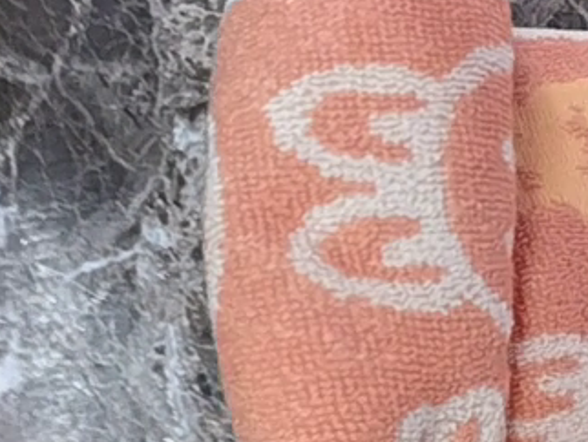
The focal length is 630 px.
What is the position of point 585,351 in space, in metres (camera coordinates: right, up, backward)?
(0.054, -0.025, -0.107)

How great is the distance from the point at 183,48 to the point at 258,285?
0.302 ft

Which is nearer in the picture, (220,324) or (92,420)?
(220,324)

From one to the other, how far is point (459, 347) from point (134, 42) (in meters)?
0.117

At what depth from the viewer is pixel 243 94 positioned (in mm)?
92

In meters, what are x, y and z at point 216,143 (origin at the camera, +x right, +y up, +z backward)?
(-0.012, 0.012, -0.094)

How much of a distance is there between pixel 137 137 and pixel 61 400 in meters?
0.064

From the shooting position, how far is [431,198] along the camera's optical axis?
0.289ft

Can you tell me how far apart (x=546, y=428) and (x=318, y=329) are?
0.166ft

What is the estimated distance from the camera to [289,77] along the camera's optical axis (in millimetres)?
89

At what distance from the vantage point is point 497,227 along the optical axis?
0.093 m

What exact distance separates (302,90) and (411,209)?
0.91 inches

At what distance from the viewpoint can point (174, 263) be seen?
13.7 cm

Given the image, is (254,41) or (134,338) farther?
(134,338)

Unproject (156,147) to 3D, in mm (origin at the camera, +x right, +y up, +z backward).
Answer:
(-33, 18, -147)

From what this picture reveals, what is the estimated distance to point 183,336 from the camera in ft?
0.430

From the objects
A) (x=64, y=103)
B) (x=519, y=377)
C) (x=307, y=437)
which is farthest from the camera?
(x=64, y=103)

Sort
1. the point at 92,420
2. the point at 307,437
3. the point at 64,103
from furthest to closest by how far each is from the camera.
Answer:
the point at 64,103, the point at 92,420, the point at 307,437

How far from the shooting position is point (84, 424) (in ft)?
0.409

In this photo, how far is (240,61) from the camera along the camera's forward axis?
94mm

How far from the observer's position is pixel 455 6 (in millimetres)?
92

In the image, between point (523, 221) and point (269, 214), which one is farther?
point (523, 221)
